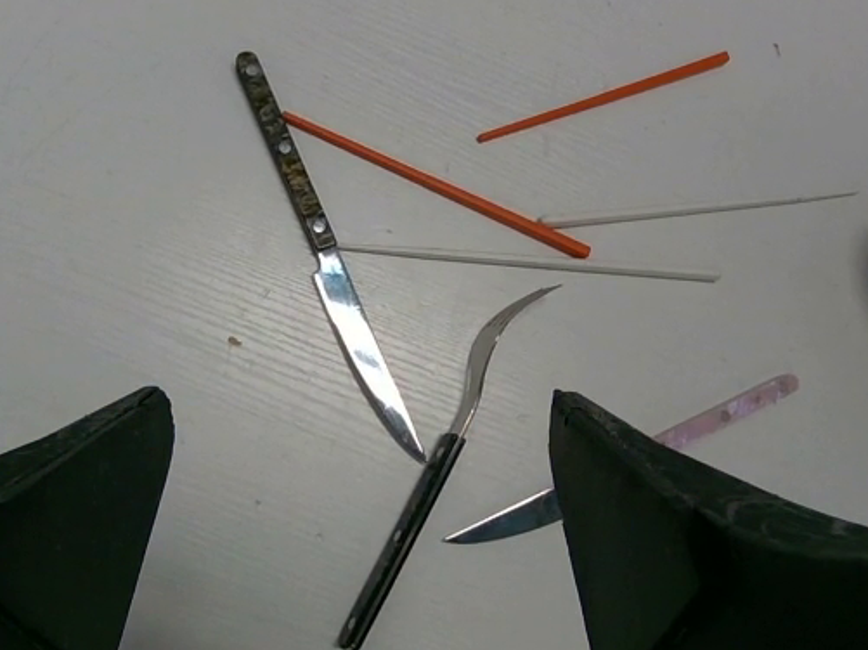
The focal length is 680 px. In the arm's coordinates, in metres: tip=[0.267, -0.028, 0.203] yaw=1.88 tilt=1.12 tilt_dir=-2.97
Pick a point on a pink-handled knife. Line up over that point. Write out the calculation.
Pink-handled knife: at (707, 420)
Spot straight below the gripper: (271, 446)
Error right in the image ~ 0.248 m
Error up in the image ~ 0.016 m
Image right, in the arm's axes = (cos(yaw), sin(yaw)) = (cos(1.88), sin(1.88)) = (-0.304, 0.953)
Image up, in the arm's axes = (-sin(yaw), cos(yaw)) = (-0.953, -0.304)
Move = error right * image right + error up * image up = 0.248 * (-0.304, 0.953) + 0.016 * (-0.953, -0.304) = (-0.091, 0.231) m
Goal = tip + move = (0.267, -0.028) + (-0.091, 0.231) = (0.176, 0.203) m
Length of the move = sqrt((-0.091)**2 + 0.231**2) = 0.248 m
Already lined up (within 0.02 m)? 0.248 >= 0.02, so no
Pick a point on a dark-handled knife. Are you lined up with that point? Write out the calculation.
Dark-handled knife: at (300, 193)
Spot straight below the gripper: (271, 446)
Error right in the image ~ 0.010 m
Error up in the image ~ 0.129 m
Image right, in the arm's axes = (cos(yaw), sin(yaw)) = (cos(1.88), sin(1.88)) = (-0.304, 0.953)
Image up, in the arm's axes = (-sin(yaw), cos(yaw)) = (-0.953, -0.304)
Move = error right * image right + error up * image up = 0.010 * (-0.304, 0.953) + 0.129 * (-0.953, -0.304) = (-0.126, -0.030) m
Goal = tip + move = (0.267, -0.028) + (-0.126, -0.030) = (0.141, -0.058) m
Length of the move = sqrt((-0.126)**2 + (-0.030)**2) = 0.130 m
Lined up (within 0.02 m)? 0.130 >= 0.02, so no
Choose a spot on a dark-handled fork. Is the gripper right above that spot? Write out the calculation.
Dark-handled fork: at (421, 513)
Spot straight below the gripper: (271, 446)
Error right in the image ~ 0.075 m
Error up in the image ~ -0.032 m
Image right, in the arm's axes = (cos(yaw), sin(yaw)) = (cos(1.88), sin(1.88)) = (-0.304, 0.953)
Image up, in the arm's axes = (-sin(yaw), cos(yaw)) = (-0.953, -0.304)
Move = error right * image right + error up * image up = 0.075 * (-0.304, 0.953) + (-0.032) * (-0.953, -0.304) = (0.008, 0.081) m
Goal = tip + move = (0.267, -0.028) + (0.008, 0.081) = (0.275, 0.053) m
Length of the move = sqrt(0.008**2 + 0.081**2) = 0.081 m
Lined up (within 0.02 m)? 0.081 >= 0.02, so no
